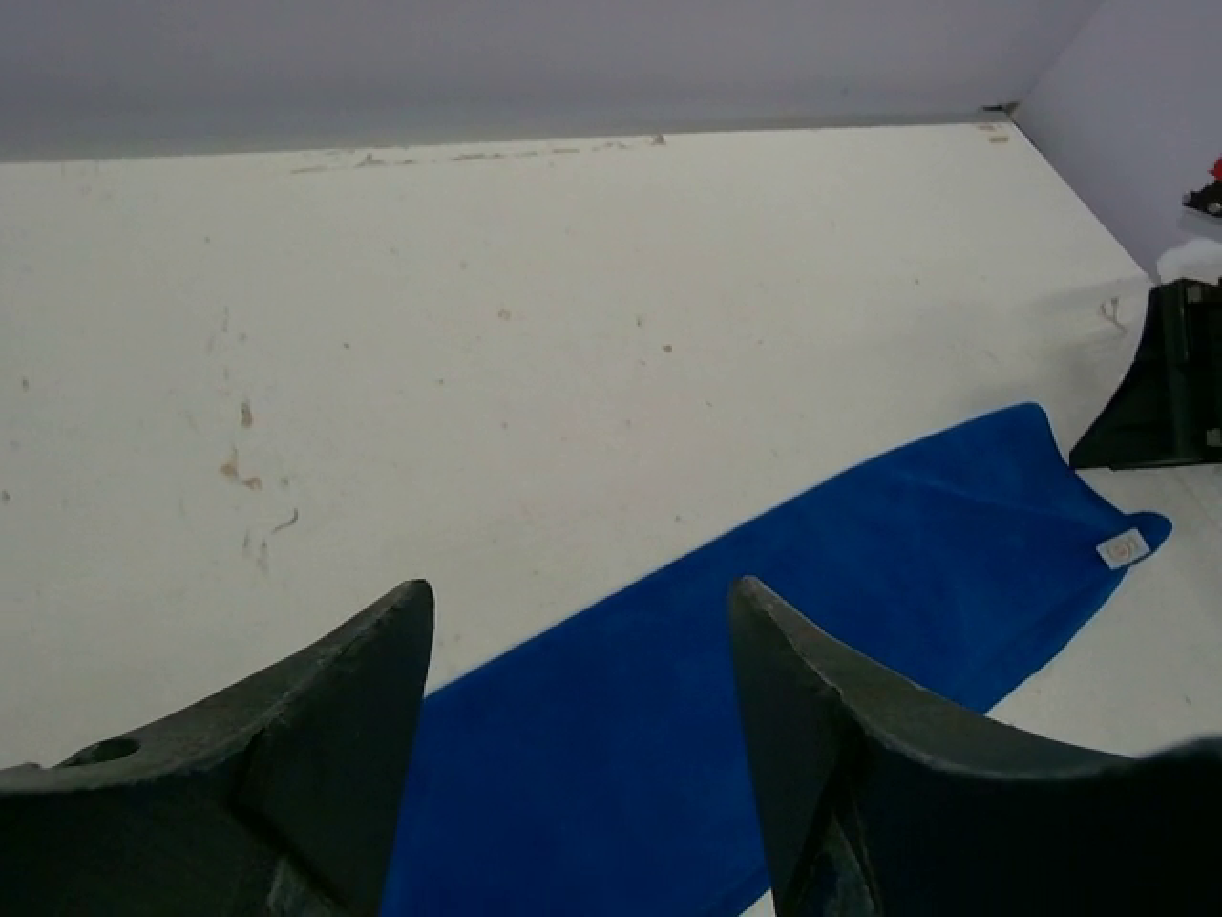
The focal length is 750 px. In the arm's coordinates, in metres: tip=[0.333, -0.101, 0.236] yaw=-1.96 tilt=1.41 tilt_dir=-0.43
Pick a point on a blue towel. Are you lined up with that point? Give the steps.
Blue towel: pixel (579, 784)
Going straight down, the gripper lands at: (479, 775)
Error right in the picture ~ 0.046 m
Error up in the picture ~ -0.002 m
Picture right, in the arm's axes = (cos(yaw), sin(yaw)) = (cos(-1.96), sin(-1.96)) = (-0.379, -0.925)
Picture up, in the arm's axes = (-sin(yaw), cos(yaw)) = (0.925, -0.379)
Move = error right * picture right + error up * picture up = 0.046 * (-0.379, -0.925) + (-0.002) * (0.925, -0.379) = (-0.019, -0.042) m
New position = tip + move = (0.333, -0.101) + (-0.019, -0.042) = (0.314, -0.143) m
Length of the move = sqrt((-0.019)**2 + (-0.042)**2) = 0.046 m
Lined up (within 0.02 m)? 0.046 >= 0.02, so no
